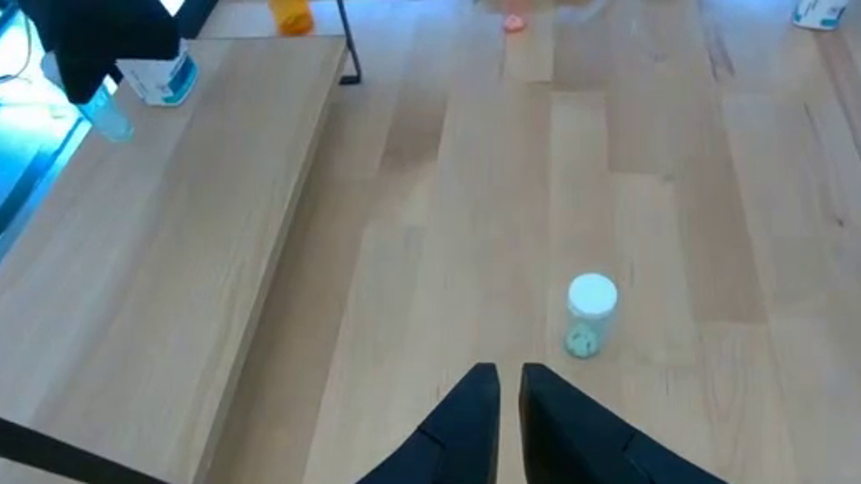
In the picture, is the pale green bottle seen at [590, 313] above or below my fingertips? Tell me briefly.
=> The pale green bottle seen at [590, 313] appears above the fingertips in the picture.
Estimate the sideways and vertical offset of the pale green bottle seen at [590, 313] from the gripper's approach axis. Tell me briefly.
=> The gripper should go 2.4 in right and 2.0 in down.
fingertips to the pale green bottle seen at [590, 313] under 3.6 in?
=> Nope
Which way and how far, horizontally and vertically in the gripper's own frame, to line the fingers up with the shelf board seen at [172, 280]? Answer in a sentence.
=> It's 7.8 in left and 2.0 in down in the gripper's frame.
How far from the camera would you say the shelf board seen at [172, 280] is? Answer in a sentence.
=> The shelf board seen at [172, 280] lies at roughly 13.8 in from the camera.
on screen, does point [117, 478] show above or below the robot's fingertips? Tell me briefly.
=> In the picture, point [117, 478] is below the robot's fingertips.
